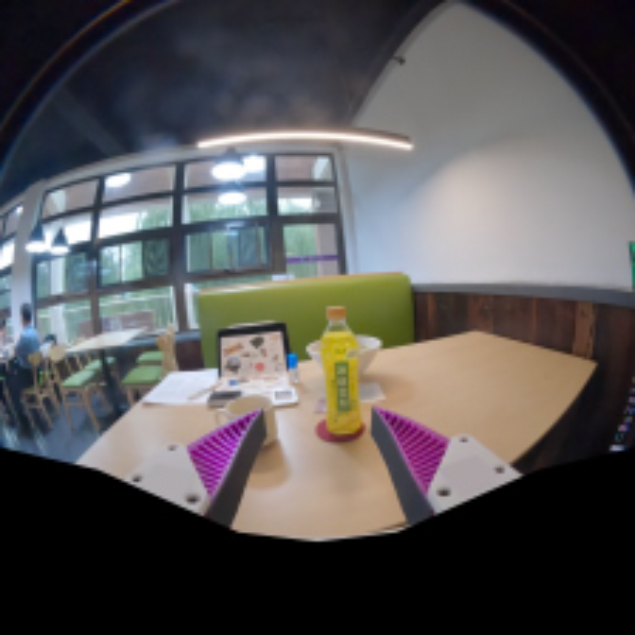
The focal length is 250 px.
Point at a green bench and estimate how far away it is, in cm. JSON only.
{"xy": [299, 307], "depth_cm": 139.7}
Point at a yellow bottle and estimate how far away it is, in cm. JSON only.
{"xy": [338, 367], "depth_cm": 40.1}
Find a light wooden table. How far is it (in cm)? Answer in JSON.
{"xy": [469, 384], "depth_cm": 53.0}
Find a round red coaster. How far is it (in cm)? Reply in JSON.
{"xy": [338, 437], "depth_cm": 41.2}
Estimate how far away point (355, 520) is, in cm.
22.1
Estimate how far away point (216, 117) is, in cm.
194.2
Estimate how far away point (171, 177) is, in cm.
237.0
